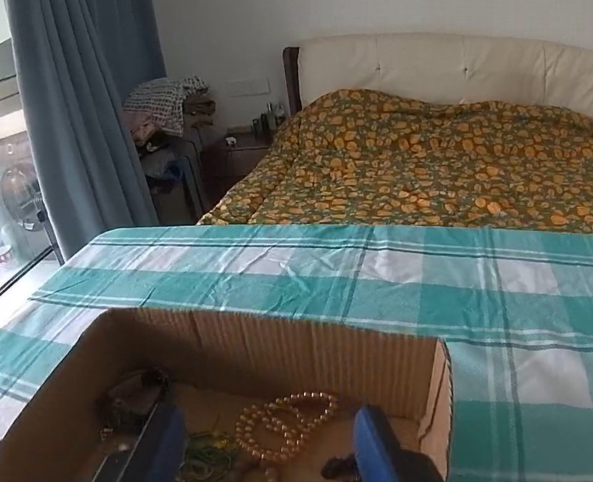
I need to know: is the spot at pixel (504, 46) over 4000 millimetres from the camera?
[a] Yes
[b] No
b
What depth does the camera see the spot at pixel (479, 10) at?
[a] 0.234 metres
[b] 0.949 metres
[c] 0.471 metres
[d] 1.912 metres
d
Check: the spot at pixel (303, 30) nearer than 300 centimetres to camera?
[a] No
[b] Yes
b
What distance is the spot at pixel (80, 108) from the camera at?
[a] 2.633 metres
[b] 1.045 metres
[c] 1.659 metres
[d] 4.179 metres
c
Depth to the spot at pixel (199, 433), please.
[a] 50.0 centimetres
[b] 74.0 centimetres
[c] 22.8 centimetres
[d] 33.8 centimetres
d
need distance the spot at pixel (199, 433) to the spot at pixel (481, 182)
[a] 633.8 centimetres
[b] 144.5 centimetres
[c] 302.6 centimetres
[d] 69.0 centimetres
b
